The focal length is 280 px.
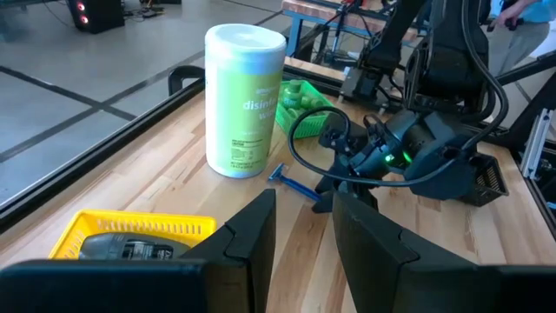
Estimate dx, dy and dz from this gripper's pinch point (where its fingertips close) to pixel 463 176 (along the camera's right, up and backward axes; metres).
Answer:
(0.168, 0.003, -0.161)

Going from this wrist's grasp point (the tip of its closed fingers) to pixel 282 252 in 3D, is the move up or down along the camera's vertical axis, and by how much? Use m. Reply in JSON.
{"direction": "down", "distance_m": 0.105}

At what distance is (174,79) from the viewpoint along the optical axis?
66.0 centimetres

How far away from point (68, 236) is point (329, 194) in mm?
312

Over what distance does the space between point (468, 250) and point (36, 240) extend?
58.5 cm

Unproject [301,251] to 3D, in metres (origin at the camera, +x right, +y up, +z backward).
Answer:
(0.029, -0.125, -0.379)

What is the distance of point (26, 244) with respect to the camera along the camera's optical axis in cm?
33.0

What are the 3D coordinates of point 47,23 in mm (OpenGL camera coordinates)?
(-2584, 1503, -3101)

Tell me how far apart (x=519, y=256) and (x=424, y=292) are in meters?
0.52

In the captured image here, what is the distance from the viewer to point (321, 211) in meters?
0.42

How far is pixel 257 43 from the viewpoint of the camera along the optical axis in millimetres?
350

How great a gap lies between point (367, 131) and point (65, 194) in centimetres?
42.8

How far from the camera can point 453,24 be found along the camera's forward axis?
30.4cm

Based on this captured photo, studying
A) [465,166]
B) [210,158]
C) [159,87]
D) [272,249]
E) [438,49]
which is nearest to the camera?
[272,249]

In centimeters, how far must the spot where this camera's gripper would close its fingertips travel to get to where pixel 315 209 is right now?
32.0

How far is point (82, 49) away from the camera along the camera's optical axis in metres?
2.76

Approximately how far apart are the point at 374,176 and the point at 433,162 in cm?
9.8

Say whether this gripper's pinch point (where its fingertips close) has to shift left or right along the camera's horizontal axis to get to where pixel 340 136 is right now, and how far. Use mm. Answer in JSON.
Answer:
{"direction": "right", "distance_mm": 68}

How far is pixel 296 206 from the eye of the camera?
0.44 m

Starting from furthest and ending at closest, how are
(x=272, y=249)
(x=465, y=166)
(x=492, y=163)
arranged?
1. (x=492, y=163)
2. (x=465, y=166)
3. (x=272, y=249)

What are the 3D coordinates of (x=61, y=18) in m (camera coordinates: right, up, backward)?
(-2.552, 1.639, -3.254)

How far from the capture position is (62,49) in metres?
2.69

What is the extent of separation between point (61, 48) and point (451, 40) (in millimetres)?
3459

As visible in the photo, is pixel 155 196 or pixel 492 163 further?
pixel 492 163

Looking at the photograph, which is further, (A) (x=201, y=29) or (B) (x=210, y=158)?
(A) (x=201, y=29)

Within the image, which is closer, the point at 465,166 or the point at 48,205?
the point at 465,166

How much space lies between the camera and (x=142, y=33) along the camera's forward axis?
3.33 meters
